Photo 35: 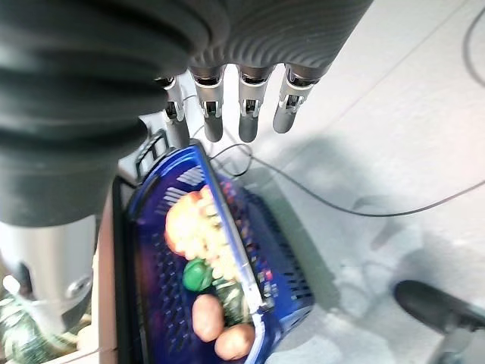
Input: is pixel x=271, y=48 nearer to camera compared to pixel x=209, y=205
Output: yep
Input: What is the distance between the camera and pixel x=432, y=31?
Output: 0.606m
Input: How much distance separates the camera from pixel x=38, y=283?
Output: 0.065m
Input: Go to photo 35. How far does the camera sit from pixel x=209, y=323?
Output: 0.540m
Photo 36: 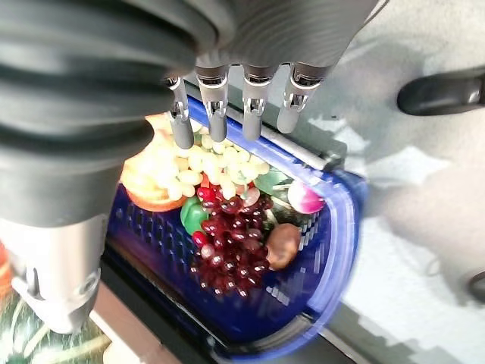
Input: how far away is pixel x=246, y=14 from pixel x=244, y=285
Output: 0.420m
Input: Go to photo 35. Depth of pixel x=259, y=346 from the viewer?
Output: 0.318m
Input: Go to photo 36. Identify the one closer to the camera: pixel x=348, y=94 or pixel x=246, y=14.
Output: pixel x=246, y=14
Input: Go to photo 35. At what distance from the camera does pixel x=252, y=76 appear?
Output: 0.127m
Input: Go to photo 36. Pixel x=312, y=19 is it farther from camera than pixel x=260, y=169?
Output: nope
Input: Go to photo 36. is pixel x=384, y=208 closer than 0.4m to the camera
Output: nope
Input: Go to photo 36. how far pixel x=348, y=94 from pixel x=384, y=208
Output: 0.262m
